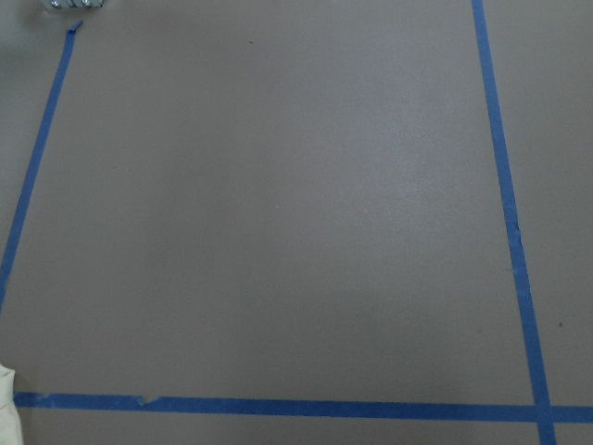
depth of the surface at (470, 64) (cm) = 38.1
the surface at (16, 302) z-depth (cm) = 33.0
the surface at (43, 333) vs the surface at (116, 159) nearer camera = surface at (43, 333)
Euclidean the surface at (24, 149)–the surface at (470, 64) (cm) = 40.6
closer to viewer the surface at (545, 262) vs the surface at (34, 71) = surface at (545, 262)
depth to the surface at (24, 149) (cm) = 38.5
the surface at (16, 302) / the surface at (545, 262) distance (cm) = 39.8
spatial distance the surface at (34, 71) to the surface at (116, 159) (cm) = 14.4
